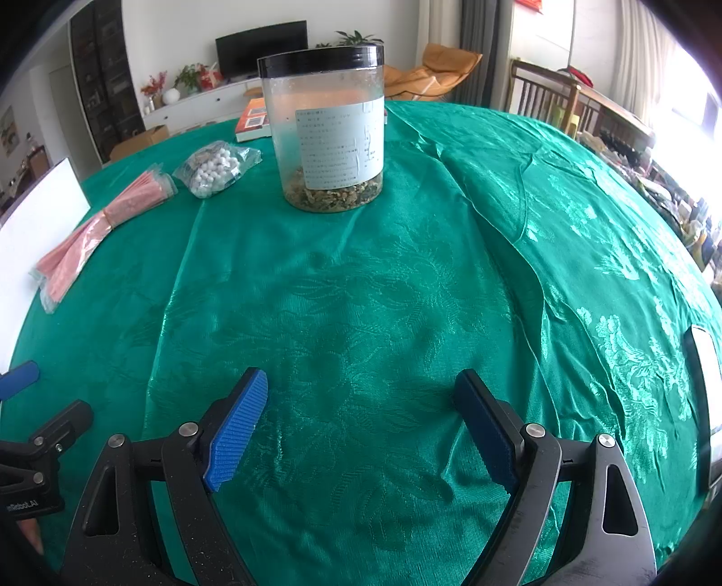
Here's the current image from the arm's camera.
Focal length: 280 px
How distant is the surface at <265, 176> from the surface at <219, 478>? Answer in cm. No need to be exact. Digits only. 24
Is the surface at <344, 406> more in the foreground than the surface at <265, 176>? yes
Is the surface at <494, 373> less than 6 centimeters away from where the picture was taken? no
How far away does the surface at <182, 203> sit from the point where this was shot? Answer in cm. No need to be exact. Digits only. 21
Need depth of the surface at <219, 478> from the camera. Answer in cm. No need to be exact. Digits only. 6
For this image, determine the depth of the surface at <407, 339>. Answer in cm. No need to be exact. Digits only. 13
